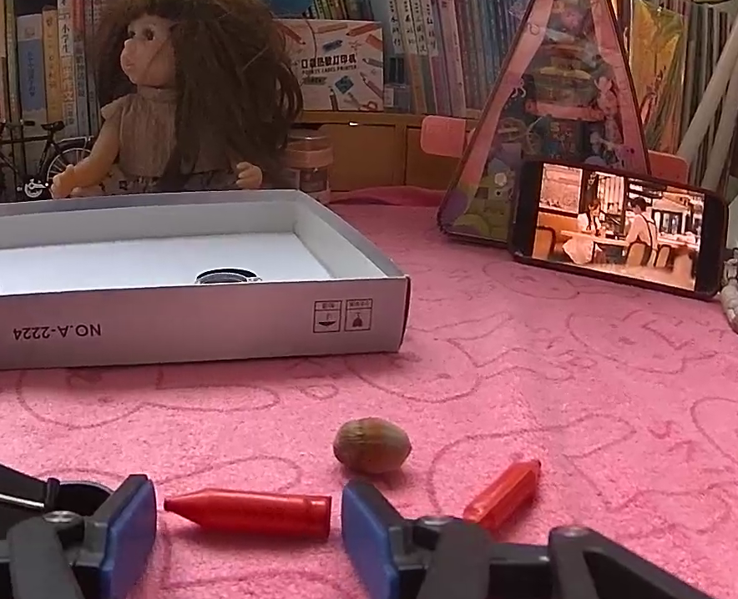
> Can you estimate how far pixel x=620, y=368 is from pixel x=717, y=23 (centimeters)?
63.8
> Tell me the distance from the viewpoint to pixel x=189, y=474. In centimeters, please.
18.5
> What's the distance from my viewpoint to pixel x=497, y=259 (centimeters)?
46.1
> is the camera less than 20 cm away from pixel x=136, y=235
no
